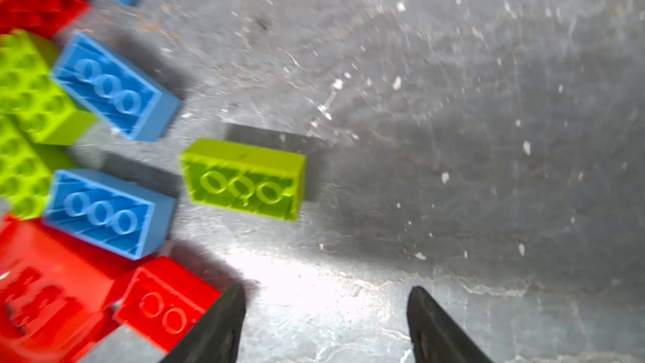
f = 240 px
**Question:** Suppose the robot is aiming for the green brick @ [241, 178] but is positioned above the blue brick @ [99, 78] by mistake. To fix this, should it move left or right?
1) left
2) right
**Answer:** 2)

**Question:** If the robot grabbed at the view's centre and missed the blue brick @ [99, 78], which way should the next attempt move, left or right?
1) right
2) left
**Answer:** 2)

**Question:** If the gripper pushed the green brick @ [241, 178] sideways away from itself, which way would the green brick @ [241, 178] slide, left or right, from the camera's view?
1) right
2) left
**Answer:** 2)

